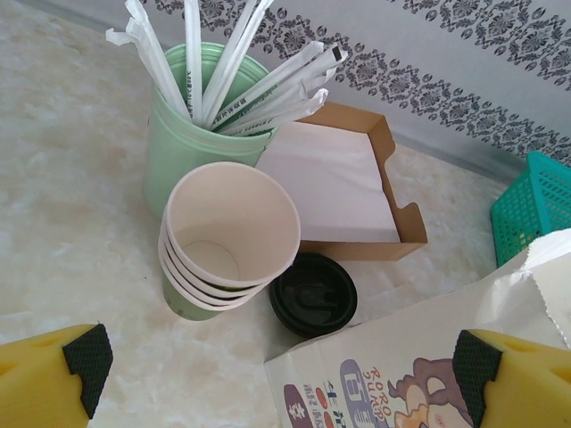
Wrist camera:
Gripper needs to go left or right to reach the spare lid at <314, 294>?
right

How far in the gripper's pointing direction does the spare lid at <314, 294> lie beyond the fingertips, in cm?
23.0 cm

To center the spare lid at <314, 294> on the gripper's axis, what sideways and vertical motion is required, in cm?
right by 3.4 cm; down by 16.6 cm

